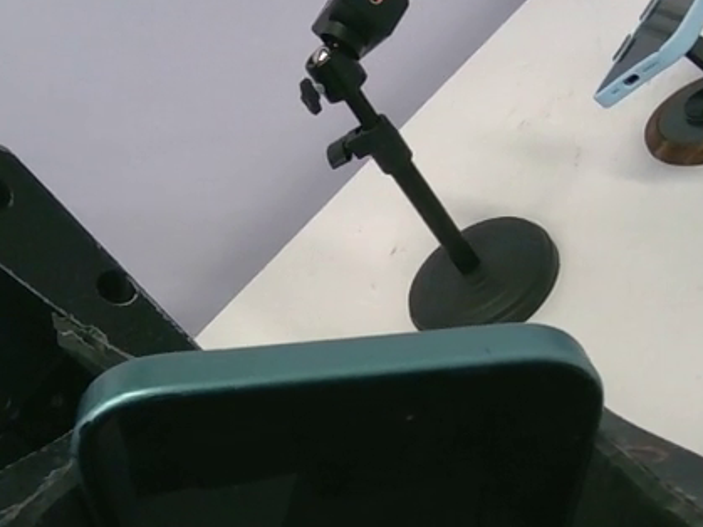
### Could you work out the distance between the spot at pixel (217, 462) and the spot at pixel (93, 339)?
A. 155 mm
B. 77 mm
B. 77 mm

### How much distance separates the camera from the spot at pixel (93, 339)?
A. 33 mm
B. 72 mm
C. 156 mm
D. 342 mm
C. 156 mm

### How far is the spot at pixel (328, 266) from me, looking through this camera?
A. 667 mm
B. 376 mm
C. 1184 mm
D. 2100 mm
A. 667 mm

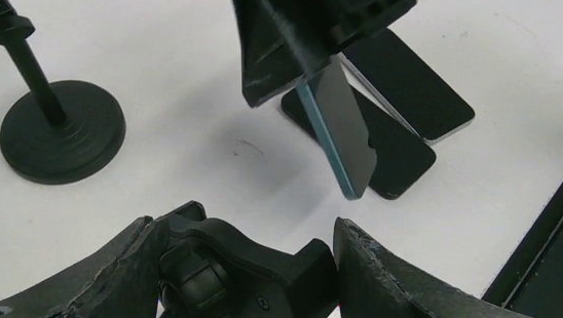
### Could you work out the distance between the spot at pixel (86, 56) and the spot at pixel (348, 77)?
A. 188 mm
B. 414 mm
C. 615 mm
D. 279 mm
D. 279 mm

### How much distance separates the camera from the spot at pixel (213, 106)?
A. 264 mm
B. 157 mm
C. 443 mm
C. 443 mm

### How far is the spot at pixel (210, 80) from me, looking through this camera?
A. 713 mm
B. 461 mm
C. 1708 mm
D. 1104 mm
B. 461 mm

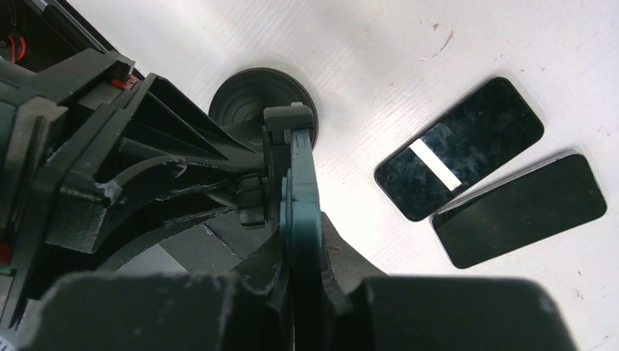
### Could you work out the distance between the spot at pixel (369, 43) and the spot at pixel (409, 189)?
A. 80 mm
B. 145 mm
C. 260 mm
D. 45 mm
B. 145 mm

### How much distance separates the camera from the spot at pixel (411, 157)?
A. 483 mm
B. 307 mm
B. 307 mm

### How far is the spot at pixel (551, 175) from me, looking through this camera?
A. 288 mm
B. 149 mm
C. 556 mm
A. 288 mm

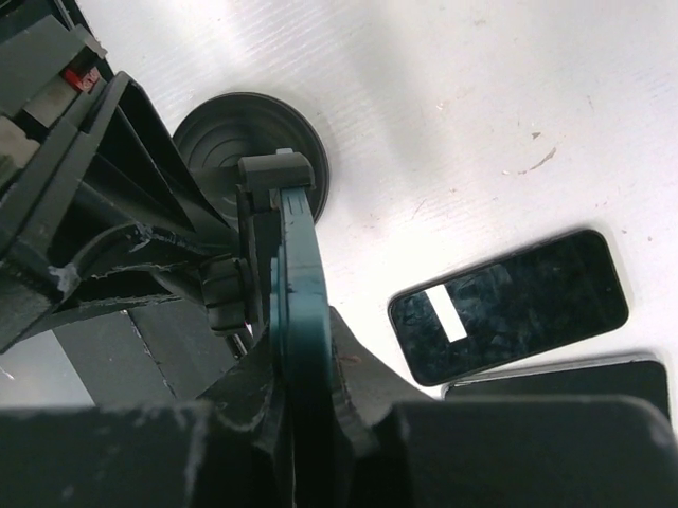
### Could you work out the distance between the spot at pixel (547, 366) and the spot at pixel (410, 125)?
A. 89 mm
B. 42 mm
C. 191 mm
C. 191 mm

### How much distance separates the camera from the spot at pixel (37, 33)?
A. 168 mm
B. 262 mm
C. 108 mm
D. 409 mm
C. 108 mm

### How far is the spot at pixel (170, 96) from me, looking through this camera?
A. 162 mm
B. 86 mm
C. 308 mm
C. 308 mm

